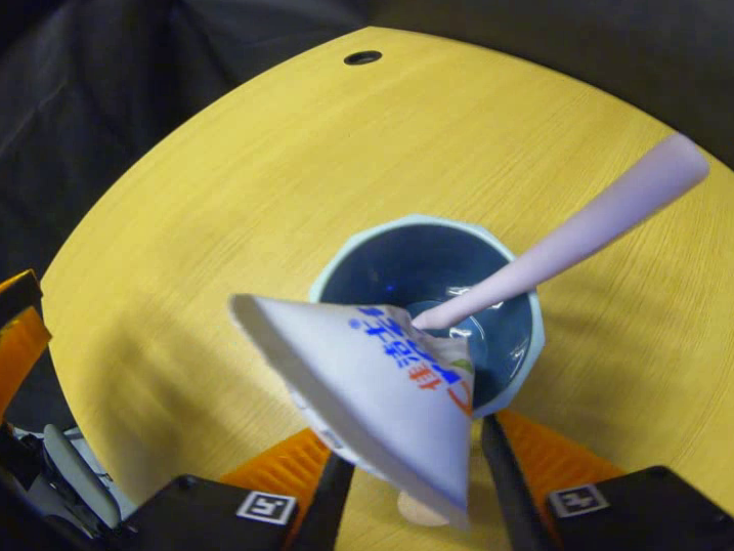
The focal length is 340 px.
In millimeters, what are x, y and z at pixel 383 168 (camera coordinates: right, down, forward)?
(13, -111, 287)

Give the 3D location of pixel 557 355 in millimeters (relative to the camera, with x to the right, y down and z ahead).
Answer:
(133, 66, 199)

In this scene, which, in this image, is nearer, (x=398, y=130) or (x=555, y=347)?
(x=555, y=347)

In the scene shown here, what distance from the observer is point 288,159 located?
12.64 inches

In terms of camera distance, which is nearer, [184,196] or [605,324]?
[605,324]

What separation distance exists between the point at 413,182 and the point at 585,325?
0.194 m

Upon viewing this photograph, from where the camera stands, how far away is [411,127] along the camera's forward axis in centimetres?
30.0

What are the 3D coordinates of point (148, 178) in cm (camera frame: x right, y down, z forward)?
(-33.0, -15.8, 38.6)

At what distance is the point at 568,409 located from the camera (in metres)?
0.183

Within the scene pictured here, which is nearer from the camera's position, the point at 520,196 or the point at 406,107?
the point at 520,196

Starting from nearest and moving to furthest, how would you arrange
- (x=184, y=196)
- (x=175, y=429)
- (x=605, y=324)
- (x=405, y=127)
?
(x=605, y=324) < (x=175, y=429) < (x=405, y=127) < (x=184, y=196)

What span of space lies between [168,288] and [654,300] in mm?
452

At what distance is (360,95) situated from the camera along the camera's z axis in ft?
1.109

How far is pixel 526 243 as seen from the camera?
0.232 meters

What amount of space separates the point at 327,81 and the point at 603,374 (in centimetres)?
48.0

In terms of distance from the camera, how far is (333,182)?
0.965ft

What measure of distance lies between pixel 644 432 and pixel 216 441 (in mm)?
353

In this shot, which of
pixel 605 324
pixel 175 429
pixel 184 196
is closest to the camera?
pixel 605 324

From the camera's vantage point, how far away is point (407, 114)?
309mm

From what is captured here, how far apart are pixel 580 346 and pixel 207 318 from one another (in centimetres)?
30.9

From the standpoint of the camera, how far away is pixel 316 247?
27.1 cm

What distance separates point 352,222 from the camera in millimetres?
272

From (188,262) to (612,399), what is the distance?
0.401 metres
